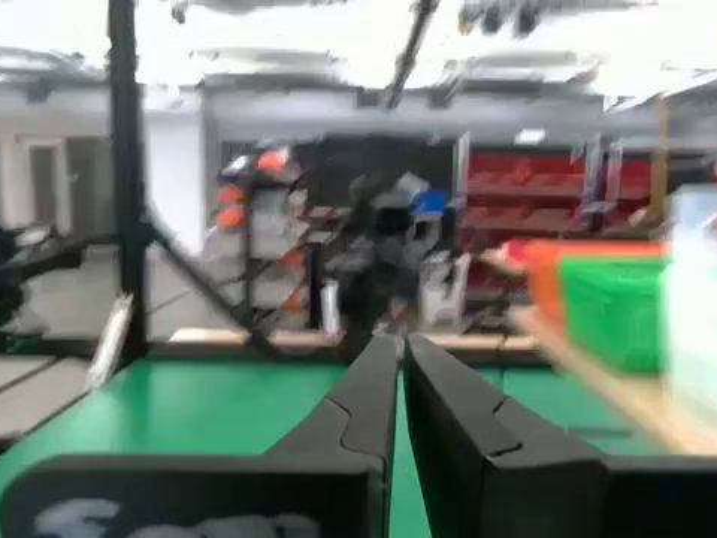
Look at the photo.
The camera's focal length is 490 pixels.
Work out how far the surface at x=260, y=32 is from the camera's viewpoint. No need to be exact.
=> 3.9 m.
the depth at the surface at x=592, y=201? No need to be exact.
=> 3.7 m.
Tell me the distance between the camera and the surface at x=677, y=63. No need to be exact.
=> 4.1 m.
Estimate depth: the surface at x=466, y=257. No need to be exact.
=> 3.7 m.
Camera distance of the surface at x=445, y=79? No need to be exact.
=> 4.2 m.
